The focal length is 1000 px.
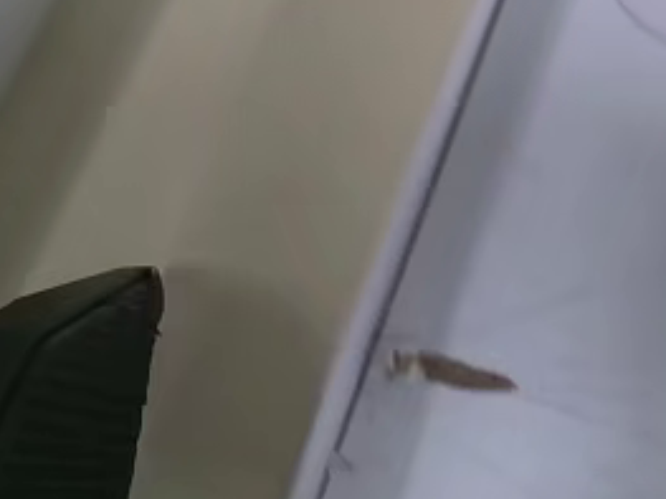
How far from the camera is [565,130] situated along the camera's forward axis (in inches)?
4.50

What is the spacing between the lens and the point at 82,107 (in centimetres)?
10.9

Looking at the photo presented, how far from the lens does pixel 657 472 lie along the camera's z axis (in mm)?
109

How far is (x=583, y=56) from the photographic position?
0.116m

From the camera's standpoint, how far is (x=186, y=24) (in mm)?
113

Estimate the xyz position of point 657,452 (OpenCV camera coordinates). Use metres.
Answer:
(0.036, 0.023, 0.109)

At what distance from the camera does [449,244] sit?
0.364 ft

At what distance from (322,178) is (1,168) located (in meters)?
0.034

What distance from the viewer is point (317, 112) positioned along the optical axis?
0.367 feet

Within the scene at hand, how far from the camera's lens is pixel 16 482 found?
0.226ft

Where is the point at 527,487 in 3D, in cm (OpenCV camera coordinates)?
(2.1, 2.6, 10.8)

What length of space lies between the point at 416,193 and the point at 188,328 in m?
0.029

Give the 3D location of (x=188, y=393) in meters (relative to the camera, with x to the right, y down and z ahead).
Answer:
(-0.015, 0.015, 0.104)

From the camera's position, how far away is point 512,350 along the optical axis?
110mm

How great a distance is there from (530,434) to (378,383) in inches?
0.70
